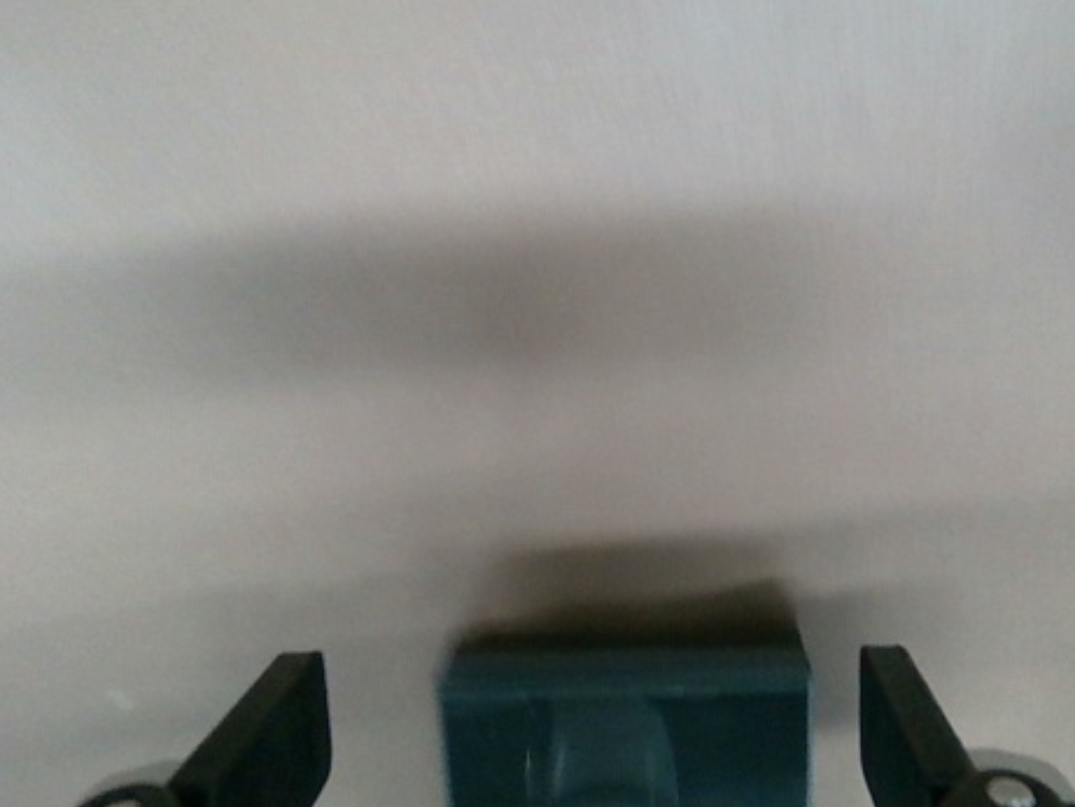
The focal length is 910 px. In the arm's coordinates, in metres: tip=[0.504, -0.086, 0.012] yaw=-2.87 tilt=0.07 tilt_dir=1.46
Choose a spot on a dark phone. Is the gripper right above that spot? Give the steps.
Dark phone: at (626, 777)
Where the gripper would land: (594, 665)
Gap right in the picture ≈ 0.006 m
Gap up in the picture ≈ -0.016 m
Picture right, in the arm's axes = (cos(yaw), sin(yaw)) = (cos(-2.87), sin(-2.87)) = (-0.963, -0.268)
Picture up, in the arm's axes = (-sin(yaw), cos(yaw)) = (0.268, -0.963)
Move = gap right × picture right + gap up × picture up = 0.006 × (-0.963, -0.268) + (-0.016) × (0.268, -0.963) = (-0.010, 0.014) m
New position = tip + move = (0.504, -0.086) + (-0.010, 0.014) = (0.494, -0.072) m
Distance to move = √((-0.010)² + 0.014²) = 0.017 m
Lined up (within 0.02 m)? 0.017 < 0.02, so yes
